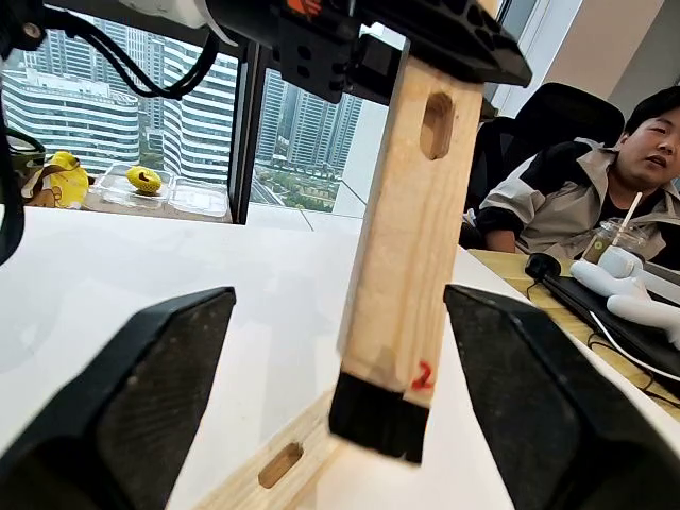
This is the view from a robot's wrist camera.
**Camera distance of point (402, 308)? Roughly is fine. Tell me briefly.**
Maybe 5 inches.

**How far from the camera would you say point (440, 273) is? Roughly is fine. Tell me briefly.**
The camera is 5 inches from point (440, 273).

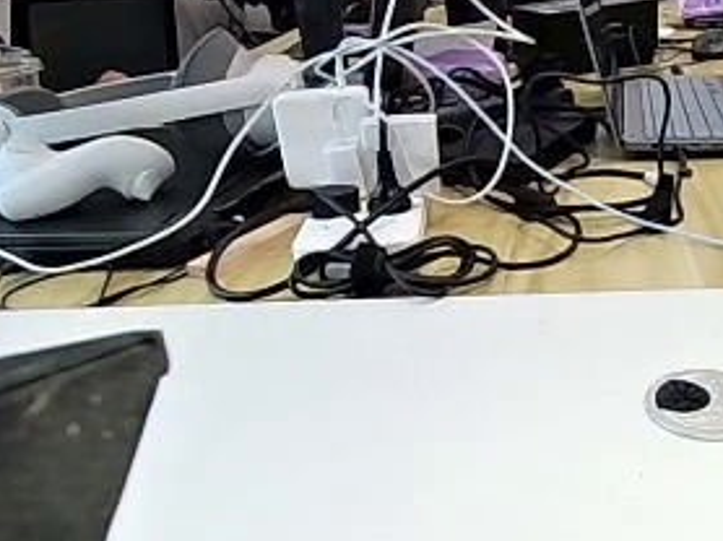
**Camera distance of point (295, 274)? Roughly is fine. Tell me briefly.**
Maybe 21 inches.

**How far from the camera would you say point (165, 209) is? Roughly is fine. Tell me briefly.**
The camera is 27 inches from point (165, 209).

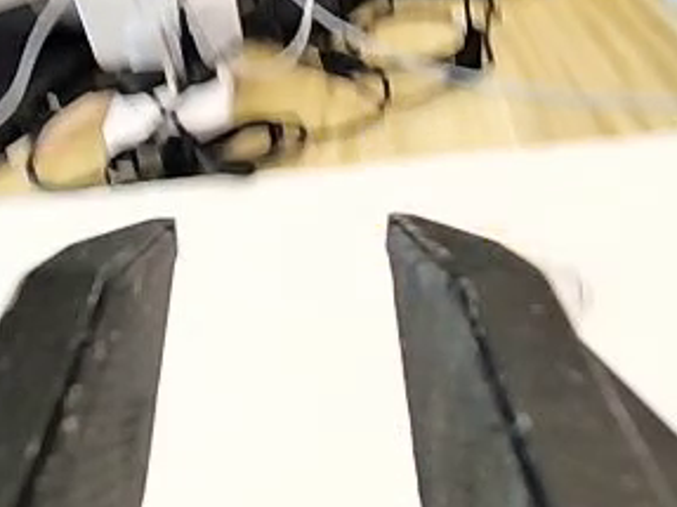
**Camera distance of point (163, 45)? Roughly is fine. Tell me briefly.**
Maybe 21 inches.

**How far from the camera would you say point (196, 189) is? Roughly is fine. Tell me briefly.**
The camera is 18 inches from point (196, 189).

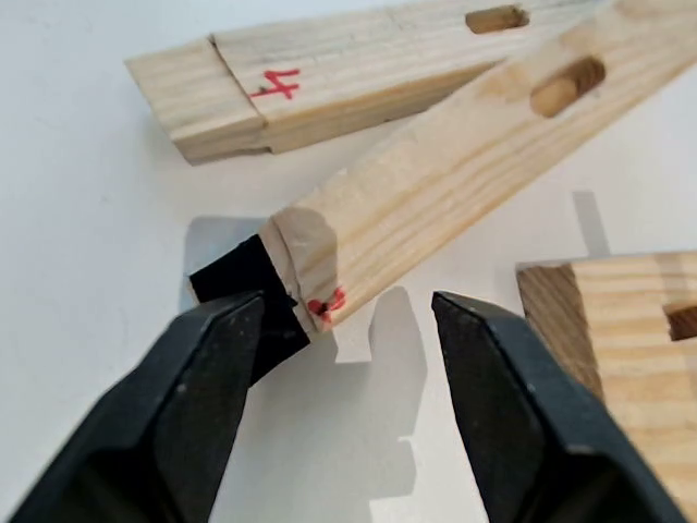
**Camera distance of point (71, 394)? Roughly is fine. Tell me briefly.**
Maybe 4 inches.

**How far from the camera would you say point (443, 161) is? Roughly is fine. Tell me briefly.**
The camera is 4 inches from point (443, 161).

